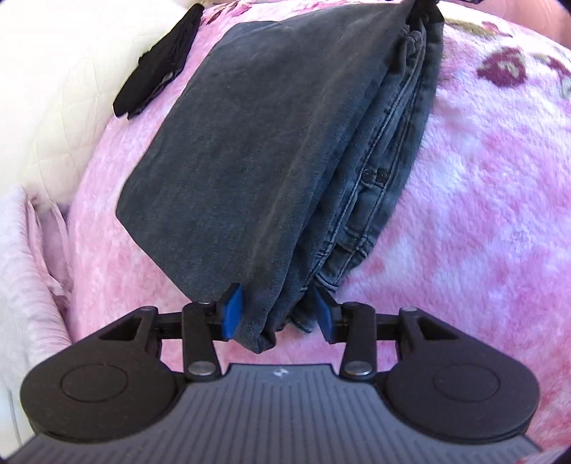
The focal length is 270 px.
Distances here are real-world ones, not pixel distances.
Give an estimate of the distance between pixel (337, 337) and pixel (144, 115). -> That's roughly 65.1 cm.
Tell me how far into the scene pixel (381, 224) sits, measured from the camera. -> 16.5 cm from the camera.
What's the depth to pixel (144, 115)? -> Estimated at 52.9 cm.
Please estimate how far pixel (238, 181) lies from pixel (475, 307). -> Around 18.1 cm, point to point.
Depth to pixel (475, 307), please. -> 12.0 cm, roughly.
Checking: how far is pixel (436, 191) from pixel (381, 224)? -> That's roughly 4.5 cm.
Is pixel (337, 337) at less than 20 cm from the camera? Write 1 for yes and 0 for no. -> 1
